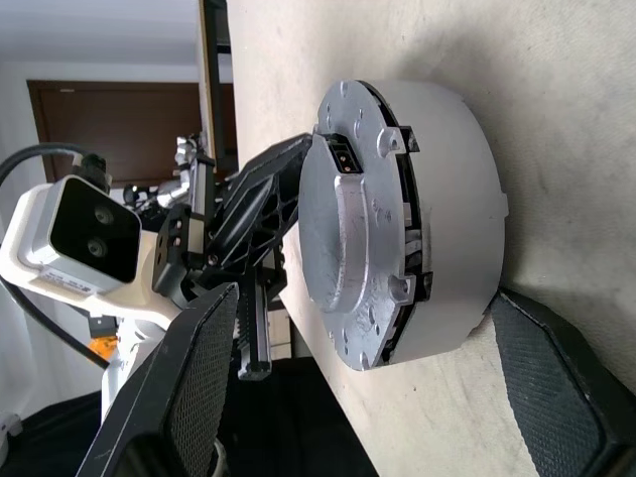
The distance from the camera to the motor housing at (455, 189) is 8.7cm.
The front-to-back separation from the spot at (346, 153) back to the spot at (130, 276) is 6.7cm.
The depth of the spot at (527, 347) is 8.0cm.
Comparing the spot at (416, 115) and the spot at (109, 292), the smaller distance from the camera belongs to the spot at (416, 115).
The spot at (527, 347) and the motor housing at (455, 189) are 3.6cm apart.
The scene depth at the spot at (215, 306) is 8.8cm.
The distance from the camera to the spot at (447, 422) is 13.4cm.
